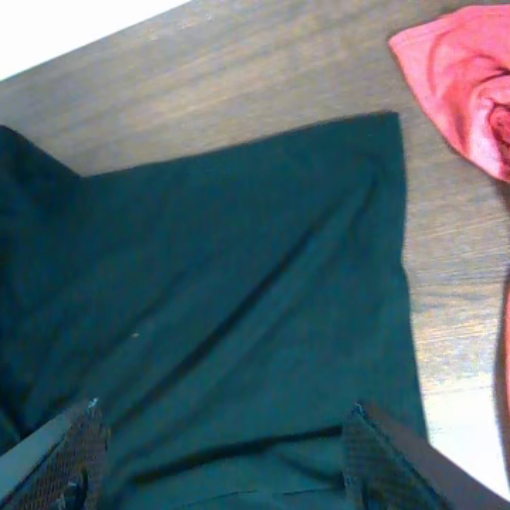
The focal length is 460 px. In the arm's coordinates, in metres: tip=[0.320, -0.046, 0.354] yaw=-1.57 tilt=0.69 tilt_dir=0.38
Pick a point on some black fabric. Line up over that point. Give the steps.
Black fabric: pixel (177, 288)
Spot straight below the gripper: (335, 365)
Gap right in the image ~ -0.162 m
Gap up in the image ~ 0.078 m
Image right, in the arm's axes = (cos(yaw), sin(yaw)) = (cos(-1.57), sin(-1.57)) = (0.001, -1.000)
Image up, in the arm's axes = (-sin(yaw), cos(yaw)) = (1.000, 0.001)
Move = gap right * image right + gap up * image up = -0.162 * (0.001, -1.000) + 0.078 * (1.000, 0.001) = (0.078, 0.162) m
Goal = tip + move = (0.320, -0.046) + (0.078, 0.162) = (0.398, 0.116) m
Length of the move = sqrt(0.078**2 + 0.162**2) = 0.180 m
Already lined up (within 0.02 m)? 0.180 >= 0.02, so no
